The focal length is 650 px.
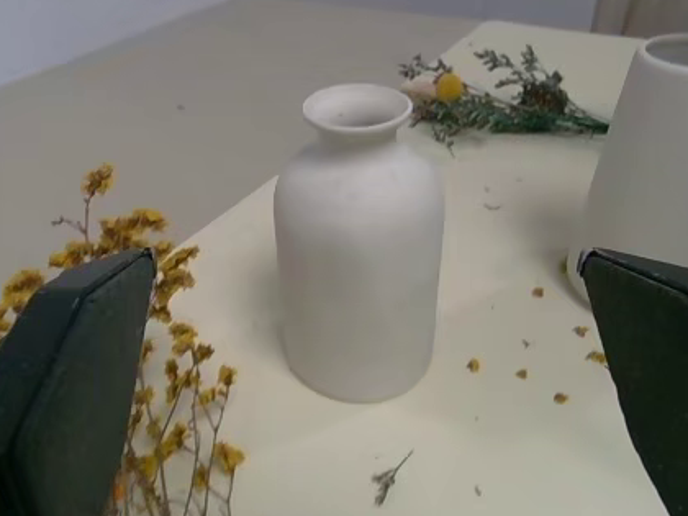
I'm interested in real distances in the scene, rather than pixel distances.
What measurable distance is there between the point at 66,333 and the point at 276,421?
0.25 m

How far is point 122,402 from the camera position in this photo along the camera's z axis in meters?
0.09

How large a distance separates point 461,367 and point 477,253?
0.327 ft

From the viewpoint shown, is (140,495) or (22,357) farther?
(140,495)

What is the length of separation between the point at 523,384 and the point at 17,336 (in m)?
0.29

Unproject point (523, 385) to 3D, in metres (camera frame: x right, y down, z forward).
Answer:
(0.087, 0.062, 0.324)

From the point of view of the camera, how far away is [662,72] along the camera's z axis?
0.962ft

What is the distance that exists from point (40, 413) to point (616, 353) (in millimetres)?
78

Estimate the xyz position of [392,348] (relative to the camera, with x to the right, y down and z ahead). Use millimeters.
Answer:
(22, 41, 302)

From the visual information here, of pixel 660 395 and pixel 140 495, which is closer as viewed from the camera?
pixel 660 395

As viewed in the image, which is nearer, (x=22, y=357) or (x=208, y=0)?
(x=22, y=357)

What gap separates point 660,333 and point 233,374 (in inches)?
10.71

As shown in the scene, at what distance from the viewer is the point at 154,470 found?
288mm

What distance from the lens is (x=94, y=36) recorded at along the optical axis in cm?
77.0

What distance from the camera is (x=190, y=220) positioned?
45.8 cm

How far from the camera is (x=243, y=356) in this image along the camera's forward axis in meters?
0.34

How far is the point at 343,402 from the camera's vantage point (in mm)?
321

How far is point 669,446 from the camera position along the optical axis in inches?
3.34

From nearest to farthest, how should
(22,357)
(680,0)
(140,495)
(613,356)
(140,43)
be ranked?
(22,357), (613,356), (140,495), (140,43), (680,0)

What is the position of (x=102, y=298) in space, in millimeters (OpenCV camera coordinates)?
(-30, 5, 78)

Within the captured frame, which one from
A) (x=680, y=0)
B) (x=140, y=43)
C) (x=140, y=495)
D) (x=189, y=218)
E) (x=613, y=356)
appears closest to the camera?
(x=613, y=356)

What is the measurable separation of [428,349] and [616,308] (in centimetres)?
23.3

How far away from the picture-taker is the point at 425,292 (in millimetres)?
298
